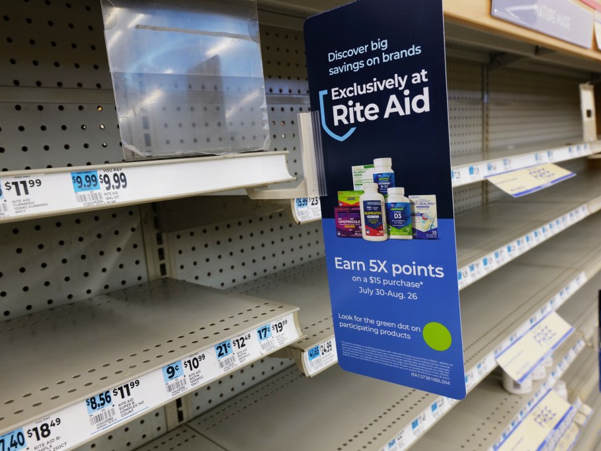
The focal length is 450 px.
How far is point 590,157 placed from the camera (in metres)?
3.69

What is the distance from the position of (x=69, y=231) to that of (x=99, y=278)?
0.44ft

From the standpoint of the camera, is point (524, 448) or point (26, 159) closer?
point (26, 159)

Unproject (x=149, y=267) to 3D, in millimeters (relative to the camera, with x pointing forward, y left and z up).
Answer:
(1187, 398, -111)

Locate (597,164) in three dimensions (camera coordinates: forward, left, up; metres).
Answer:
(3.86, -2.53, 0.52)

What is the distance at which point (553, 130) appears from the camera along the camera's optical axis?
3.25m

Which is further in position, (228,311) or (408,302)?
(228,311)

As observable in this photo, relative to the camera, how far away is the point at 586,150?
2095mm

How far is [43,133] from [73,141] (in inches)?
2.4

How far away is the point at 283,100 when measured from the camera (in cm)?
146

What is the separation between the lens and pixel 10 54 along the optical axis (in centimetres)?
93

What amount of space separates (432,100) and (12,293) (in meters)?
0.93

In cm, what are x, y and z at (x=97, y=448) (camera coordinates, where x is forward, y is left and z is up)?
(110, 50, -55)

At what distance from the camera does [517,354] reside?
63.4 inches

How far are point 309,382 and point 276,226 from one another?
1.70 ft

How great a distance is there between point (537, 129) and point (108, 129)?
9.39 feet

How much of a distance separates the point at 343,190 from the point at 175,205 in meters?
0.53

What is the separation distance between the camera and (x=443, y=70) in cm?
61

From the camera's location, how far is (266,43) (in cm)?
140

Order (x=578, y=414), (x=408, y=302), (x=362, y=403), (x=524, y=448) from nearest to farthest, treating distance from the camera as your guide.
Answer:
(x=408, y=302)
(x=362, y=403)
(x=524, y=448)
(x=578, y=414)

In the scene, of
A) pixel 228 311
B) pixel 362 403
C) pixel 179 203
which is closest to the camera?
pixel 228 311

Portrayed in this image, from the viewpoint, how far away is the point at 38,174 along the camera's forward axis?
0.58m

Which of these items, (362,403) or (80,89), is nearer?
(80,89)
